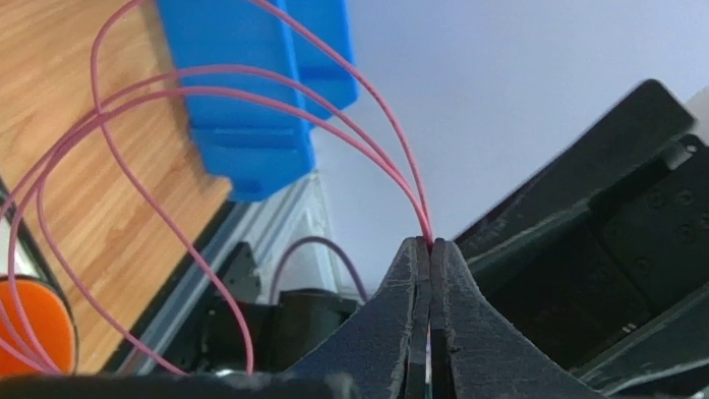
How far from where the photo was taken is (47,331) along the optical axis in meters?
0.344

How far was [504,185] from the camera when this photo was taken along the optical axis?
82.5 cm

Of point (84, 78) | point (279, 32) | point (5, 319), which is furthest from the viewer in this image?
point (279, 32)

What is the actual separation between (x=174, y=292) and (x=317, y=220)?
0.324 metres

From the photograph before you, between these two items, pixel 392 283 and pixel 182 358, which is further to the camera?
pixel 182 358

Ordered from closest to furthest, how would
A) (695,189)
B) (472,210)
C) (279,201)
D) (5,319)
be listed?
1. (695,189)
2. (5,319)
3. (279,201)
4. (472,210)

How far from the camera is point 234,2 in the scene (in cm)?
51.4

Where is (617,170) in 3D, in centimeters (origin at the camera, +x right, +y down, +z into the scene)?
(8.5, -0.9, 20.4)

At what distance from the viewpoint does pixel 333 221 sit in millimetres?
938

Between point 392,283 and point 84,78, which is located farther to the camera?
point 84,78

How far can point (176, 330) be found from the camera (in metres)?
0.589

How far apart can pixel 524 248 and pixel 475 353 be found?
12.8 centimetres

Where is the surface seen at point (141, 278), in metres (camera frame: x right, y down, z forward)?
(-0.167, 0.062, 0.552)

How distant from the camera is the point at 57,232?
1.517ft

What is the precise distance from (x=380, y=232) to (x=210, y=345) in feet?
1.176

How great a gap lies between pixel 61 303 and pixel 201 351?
29.1 centimetres

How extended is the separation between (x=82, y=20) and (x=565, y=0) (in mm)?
461

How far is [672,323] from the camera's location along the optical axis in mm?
180

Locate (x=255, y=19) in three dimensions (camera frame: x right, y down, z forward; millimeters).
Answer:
(-75, -139, 517)

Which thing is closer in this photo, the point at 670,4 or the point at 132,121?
the point at 132,121

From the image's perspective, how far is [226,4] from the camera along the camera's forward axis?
0.518 m

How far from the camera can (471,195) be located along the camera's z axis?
0.850 m
